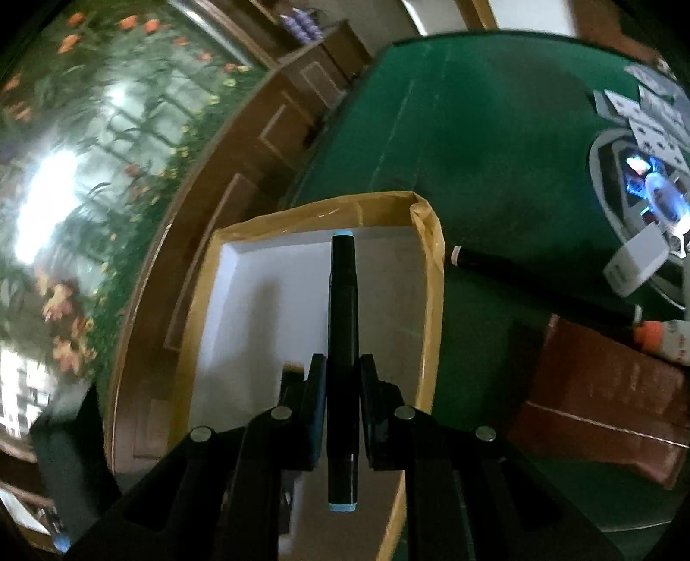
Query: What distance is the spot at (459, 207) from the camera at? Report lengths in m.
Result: 0.188 m.
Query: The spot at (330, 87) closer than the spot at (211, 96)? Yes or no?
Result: No.
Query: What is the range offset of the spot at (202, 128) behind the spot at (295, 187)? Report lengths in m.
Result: 0.452 m.
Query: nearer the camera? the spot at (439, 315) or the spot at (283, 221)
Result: The spot at (439, 315).
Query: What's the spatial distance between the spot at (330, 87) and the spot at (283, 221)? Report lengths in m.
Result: 1.293 m.
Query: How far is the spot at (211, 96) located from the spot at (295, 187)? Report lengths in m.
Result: 0.934 m.
